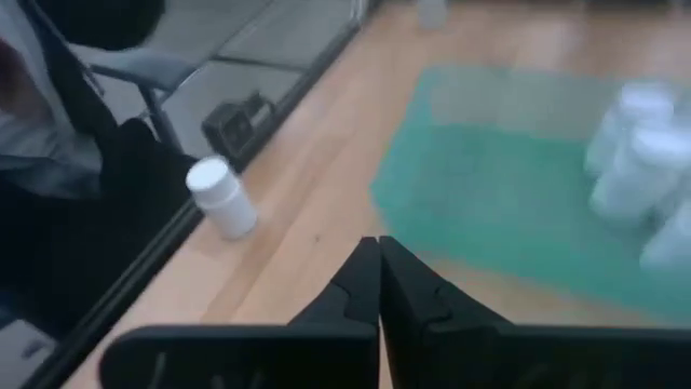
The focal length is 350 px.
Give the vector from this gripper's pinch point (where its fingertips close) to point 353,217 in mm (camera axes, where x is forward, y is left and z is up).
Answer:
(211, 3, 0)

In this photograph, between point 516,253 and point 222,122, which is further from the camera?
point 222,122

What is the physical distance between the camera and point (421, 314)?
0.06 metres

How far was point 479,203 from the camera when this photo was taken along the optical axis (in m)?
0.31

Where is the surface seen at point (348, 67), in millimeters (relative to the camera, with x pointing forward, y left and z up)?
(483, -4, 181)

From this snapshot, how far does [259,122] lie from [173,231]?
148 millimetres

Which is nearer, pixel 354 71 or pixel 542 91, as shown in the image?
pixel 542 91

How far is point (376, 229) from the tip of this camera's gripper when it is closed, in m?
0.20

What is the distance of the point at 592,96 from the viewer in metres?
0.31

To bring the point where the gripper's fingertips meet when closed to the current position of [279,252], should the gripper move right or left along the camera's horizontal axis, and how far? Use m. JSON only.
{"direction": "left", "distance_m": 0.070}

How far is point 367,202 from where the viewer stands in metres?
0.33

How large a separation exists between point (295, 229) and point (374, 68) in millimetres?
266

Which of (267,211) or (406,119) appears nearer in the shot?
(267,211)

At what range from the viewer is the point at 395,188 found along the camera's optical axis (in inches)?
13.09

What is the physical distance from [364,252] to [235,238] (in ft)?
0.86

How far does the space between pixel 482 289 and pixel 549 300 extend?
4.5cm

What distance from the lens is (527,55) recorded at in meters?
0.43

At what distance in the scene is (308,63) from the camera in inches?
19.45

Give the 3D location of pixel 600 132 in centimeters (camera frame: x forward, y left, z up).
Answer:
(29.7, -22.0, 5.6)

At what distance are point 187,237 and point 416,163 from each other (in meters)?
0.24

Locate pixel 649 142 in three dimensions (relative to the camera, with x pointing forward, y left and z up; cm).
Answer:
(23.5, -20.7, 3.8)

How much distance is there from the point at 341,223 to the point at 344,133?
12.3cm

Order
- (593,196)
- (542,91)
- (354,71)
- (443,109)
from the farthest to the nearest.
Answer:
(354,71) > (443,109) > (542,91) > (593,196)

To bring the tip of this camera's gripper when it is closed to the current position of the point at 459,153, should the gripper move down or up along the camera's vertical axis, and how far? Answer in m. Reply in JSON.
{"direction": "up", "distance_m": 0.062}

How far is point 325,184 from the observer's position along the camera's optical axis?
351mm

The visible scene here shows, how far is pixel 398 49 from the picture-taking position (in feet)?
1.61

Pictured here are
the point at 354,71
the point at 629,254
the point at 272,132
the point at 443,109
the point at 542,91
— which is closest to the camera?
the point at 629,254
